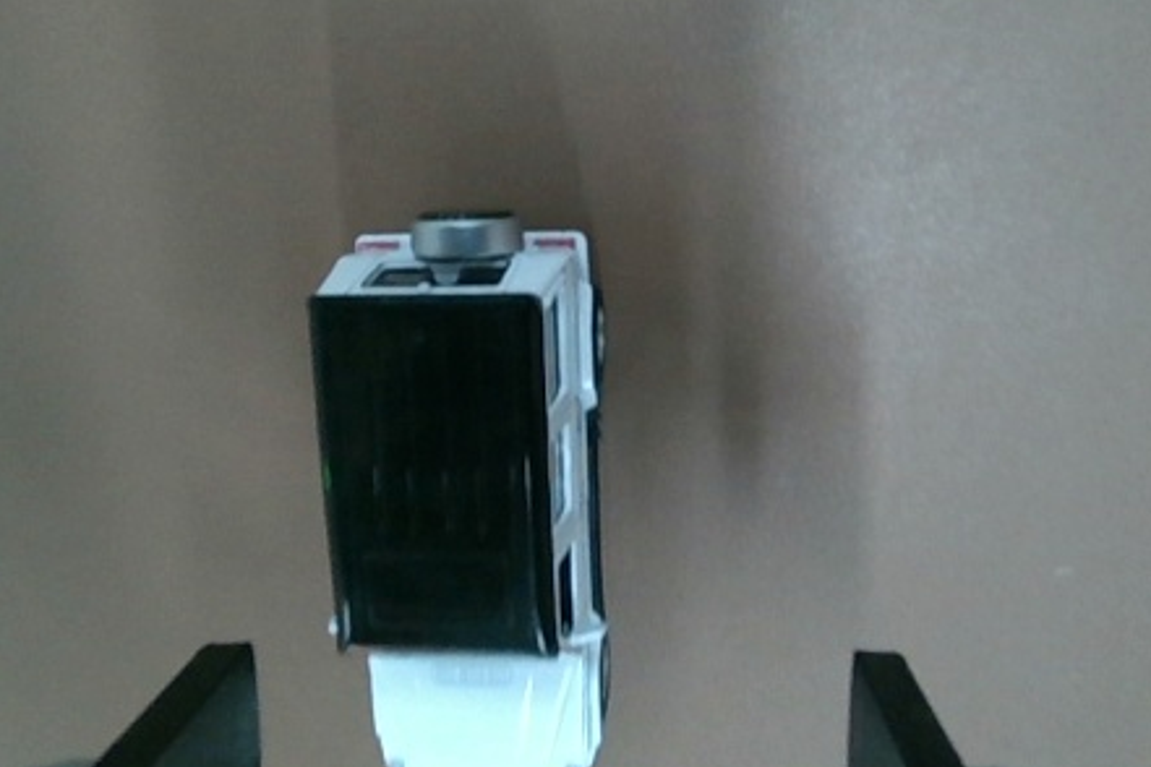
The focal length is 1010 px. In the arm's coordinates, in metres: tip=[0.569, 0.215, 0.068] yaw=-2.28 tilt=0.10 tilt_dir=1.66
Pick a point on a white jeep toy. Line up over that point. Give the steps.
White jeep toy: at (460, 512)
Spot straight below the gripper: (590, 556)
Offset right in the image: about -0.022 m
Offset up in the image: about 0.017 m
Image right, in the arm's axes = (cos(yaw), sin(yaw)) = (cos(-2.28), sin(-2.28)) = (-0.651, -0.759)
Image up, in the arm's axes = (-sin(yaw), cos(yaw)) = (0.759, -0.651)
Move = offset right * image right + offset up * image up = -0.022 * (-0.651, -0.759) + 0.017 * (0.759, -0.651) = (0.027, 0.006) m
New position = tip + move = (0.569, 0.215) + (0.027, 0.006) = (0.596, 0.221) m
Distance to move = sqrt(0.027^2 + 0.006^2) = 0.028 m
Lined up already (within 0.02 m)? 0.028 >= 0.02, so no
